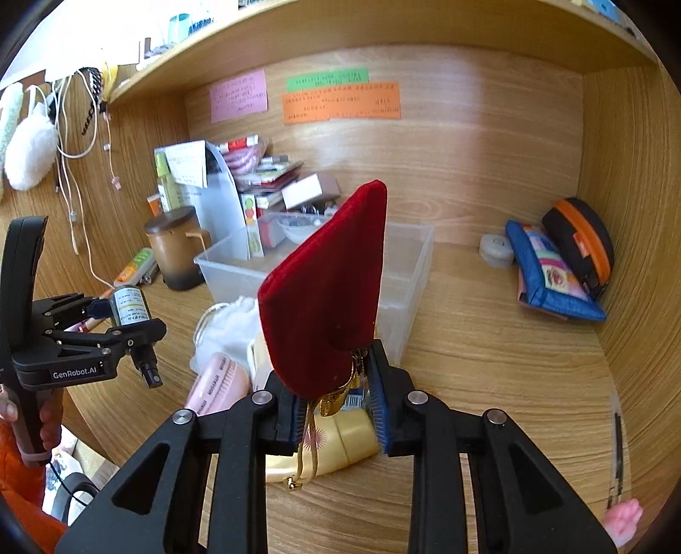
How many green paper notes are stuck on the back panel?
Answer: There is one green note.
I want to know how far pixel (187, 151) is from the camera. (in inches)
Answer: Somewhere near 12.4 inches.
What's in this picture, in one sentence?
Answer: A black two-jaw gripper is holding up a red item with gold-colored hardware in front of a cluttered wooden desk nook.
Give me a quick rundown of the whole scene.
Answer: It's a curved wooden desk nook with a shelf above, paper notes on the back panel and white cables hanging on the left. The desktop holds a translucent tub, a brown mug, papers and small packages, with a blue packet and a black and orange case off to the right. Grippers reach in from the bottom and the left, and the left one is held by a person in orange.
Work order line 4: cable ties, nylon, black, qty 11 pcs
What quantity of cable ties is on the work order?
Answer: 11 pcs
